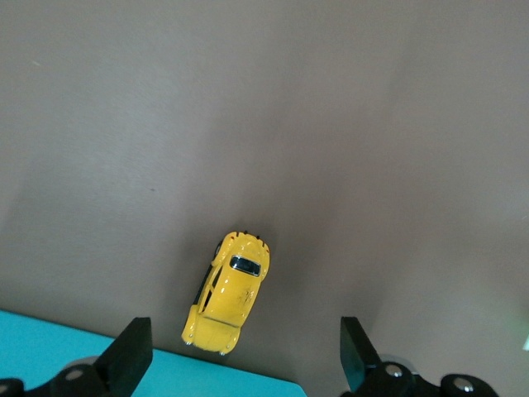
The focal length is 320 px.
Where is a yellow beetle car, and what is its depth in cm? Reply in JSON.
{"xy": [226, 295], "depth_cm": 24.8}
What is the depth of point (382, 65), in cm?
28.9
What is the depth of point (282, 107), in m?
0.274
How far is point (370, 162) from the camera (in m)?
0.298
